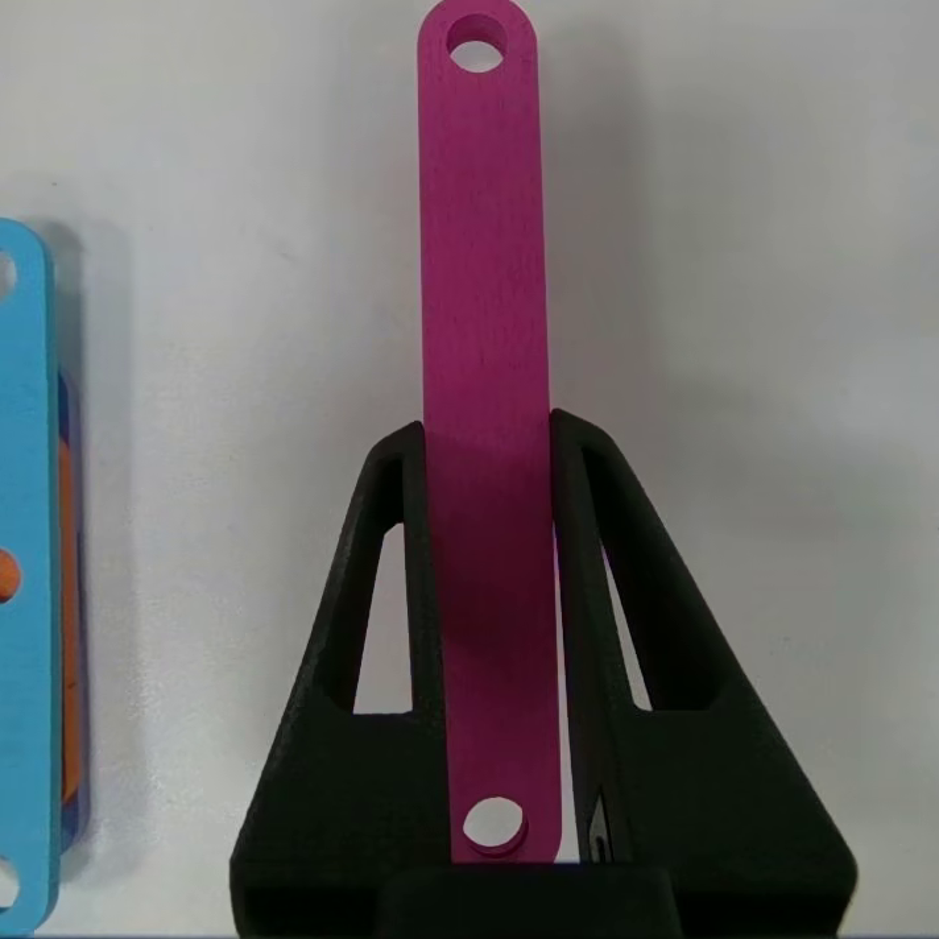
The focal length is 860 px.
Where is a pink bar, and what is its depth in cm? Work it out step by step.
Pixel: (482, 149)
Endpoints: (426, 433), (547, 429)
Apparent size = sqrt((547 - 426)^2 + (433 - 429)^2) = 121 px
Actual size ≈ 1.7 cm
Depth = focal length * actual size / apparent size = 860 * 1.7 / 121 = 12.1 cm
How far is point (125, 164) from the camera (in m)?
0.153
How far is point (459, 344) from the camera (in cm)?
12.3
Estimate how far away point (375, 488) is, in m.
0.116
